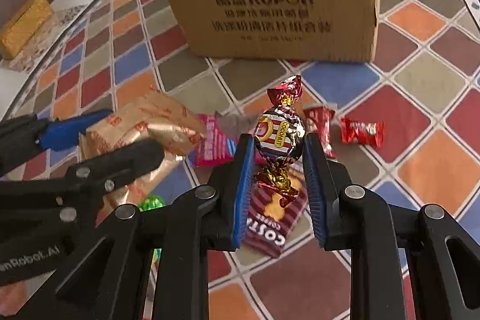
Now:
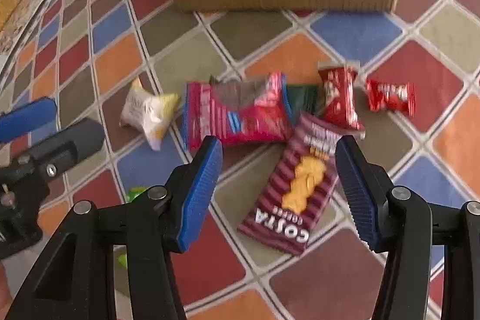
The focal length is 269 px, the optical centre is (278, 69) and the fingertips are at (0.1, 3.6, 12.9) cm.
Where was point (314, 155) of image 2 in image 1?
[292, 175]
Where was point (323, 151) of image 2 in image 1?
[300, 171]
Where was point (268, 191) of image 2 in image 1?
[254, 201]
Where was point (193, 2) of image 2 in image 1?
[205, 49]
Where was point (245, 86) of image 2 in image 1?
[243, 119]
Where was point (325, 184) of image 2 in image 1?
[301, 198]
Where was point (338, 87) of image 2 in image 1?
[316, 123]
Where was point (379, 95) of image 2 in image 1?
[350, 131]
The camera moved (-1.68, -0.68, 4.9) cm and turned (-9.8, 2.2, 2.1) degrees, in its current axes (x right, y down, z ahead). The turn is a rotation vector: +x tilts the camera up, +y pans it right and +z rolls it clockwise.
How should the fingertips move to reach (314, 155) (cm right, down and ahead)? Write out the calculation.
In image 1: (292, 175)
Lens distortion: too large to triangulate
Depth by eye: about 16.3 cm
Right of the camera: about 2.3 cm
Down from the camera: about 5.5 cm
Offset = (right, down, depth) - fingertips = (2.3, 5.5, 16.3) - (0.1, 3.6, 12.9) = (2.2, 1.9, 3.4) cm
Would the fingertips close on that exact spot? no
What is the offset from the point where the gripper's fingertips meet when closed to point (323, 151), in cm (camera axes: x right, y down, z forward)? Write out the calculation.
In image 1: (300, 171)
Lens distortion: small
Corrected for the turn = (300, 171) rotated by (9.8, -2.2, -2.1) degrees = (292, 120)
Parallax in x = 292 - 323 = -31 px
Pixels from centre = 292 - 278 = 14 px
Depth = (focal length * move right - pixels from centre * move ahead) / parallax = (269 * (-1.68) - 14 * 4.9) / (-31) = (-451.92 - 68.6) / (-31) = -520.52 / (-31) = 16.8 cm
Right of the camera: about 2.9 cm
Down from the camera: about 5.4 cm
Offset = (right, down, depth) - fingertips = (2.9, 5.4, 16.8) - (0.1, 3.6, 12.9) = (2.8, 1.8, 3.9) cm
Would the fingertips close on that exact spot? no
